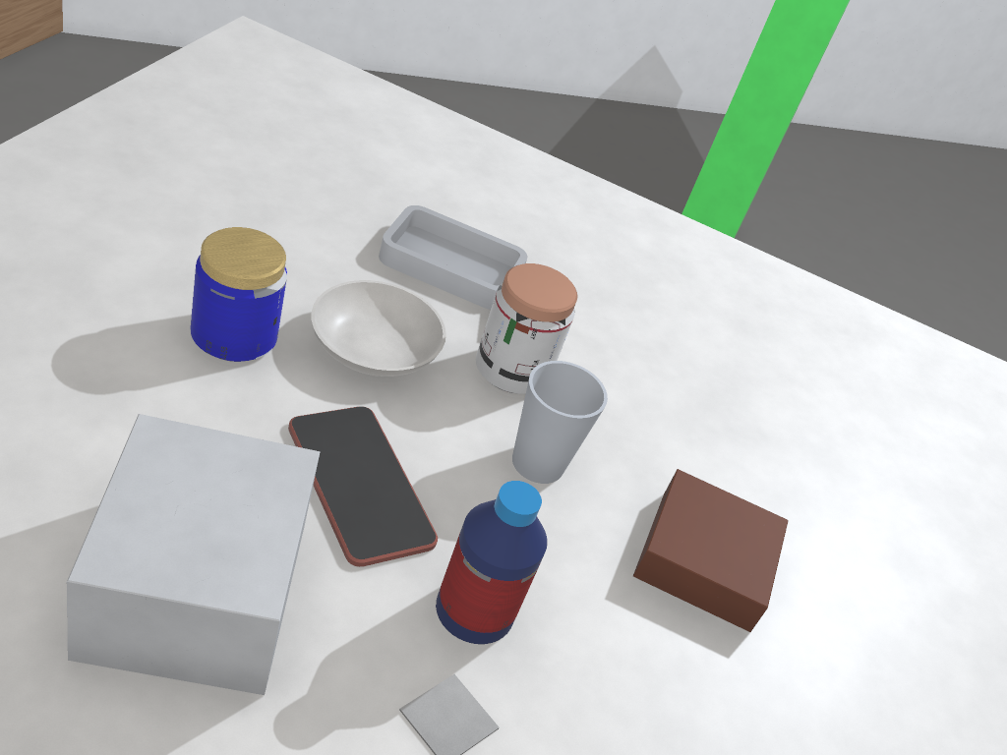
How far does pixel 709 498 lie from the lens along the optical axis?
924mm

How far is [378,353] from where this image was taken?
99.8cm

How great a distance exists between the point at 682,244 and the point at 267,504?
0.700 metres

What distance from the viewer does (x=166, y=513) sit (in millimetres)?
708

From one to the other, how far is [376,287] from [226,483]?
0.339 metres

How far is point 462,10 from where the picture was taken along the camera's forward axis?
3.307 metres

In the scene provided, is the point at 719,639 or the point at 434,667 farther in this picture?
the point at 719,639

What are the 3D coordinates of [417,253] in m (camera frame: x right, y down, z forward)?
(-0.086, -0.124, 1.090)

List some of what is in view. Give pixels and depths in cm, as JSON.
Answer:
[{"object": "jar", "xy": [238, 294], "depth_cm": 89.4}, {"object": "cup", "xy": [553, 429], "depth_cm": 88.3}]

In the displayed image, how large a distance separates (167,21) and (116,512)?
276.3 cm

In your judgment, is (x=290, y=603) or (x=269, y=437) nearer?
(x=290, y=603)

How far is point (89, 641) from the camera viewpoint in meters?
0.695

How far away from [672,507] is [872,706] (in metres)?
0.217

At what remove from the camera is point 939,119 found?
13.225 feet

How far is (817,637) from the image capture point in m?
0.889

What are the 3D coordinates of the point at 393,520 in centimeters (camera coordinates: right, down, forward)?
(-8.6, 11.2, 85.5)

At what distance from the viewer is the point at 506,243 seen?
45.00 inches

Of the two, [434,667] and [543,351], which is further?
[543,351]
